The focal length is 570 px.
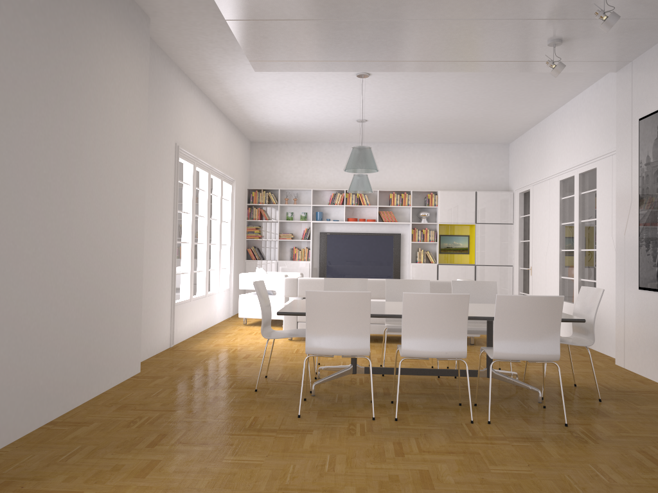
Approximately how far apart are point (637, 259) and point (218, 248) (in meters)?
6.13

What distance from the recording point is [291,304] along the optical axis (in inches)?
204

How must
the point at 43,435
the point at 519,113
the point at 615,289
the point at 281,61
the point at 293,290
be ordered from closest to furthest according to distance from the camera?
1. the point at 43,435
2. the point at 281,61
3. the point at 615,289
4. the point at 293,290
5. the point at 519,113

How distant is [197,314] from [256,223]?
395cm

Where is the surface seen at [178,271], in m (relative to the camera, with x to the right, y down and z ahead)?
(-1.96, 0.48, 7.45)

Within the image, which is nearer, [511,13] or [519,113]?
[511,13]

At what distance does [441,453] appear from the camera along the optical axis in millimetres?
3440

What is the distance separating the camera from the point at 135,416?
409cm

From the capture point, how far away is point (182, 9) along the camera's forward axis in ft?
17.9

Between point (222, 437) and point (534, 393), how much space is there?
9.21 feet

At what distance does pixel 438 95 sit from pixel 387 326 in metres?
4.02

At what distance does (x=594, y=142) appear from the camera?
751 centimetres

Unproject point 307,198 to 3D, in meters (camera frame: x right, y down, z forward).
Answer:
(-0.45, -0.76, 11.83)

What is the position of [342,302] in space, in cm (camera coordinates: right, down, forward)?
(10, 49, 409)

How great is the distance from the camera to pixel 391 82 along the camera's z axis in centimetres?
765

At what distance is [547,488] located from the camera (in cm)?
295

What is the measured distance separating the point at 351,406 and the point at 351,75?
14.7 ft

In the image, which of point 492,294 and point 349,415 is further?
point 492,294

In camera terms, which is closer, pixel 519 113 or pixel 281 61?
pixel 281 61

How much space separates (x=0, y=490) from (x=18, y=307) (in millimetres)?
1142

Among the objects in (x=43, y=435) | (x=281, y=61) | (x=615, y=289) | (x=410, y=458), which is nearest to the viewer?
(x=410, y=458)

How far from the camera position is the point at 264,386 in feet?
16.6

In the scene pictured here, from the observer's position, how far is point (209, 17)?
563 cm
